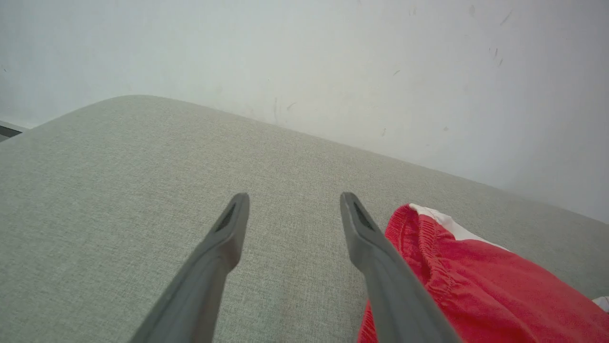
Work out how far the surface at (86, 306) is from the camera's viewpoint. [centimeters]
14.6
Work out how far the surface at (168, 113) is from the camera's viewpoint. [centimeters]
38.8
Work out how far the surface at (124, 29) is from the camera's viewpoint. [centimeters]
53.5
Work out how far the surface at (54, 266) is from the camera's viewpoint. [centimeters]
15.9
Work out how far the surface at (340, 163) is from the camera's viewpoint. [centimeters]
34.7
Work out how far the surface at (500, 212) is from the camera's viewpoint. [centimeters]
32.8
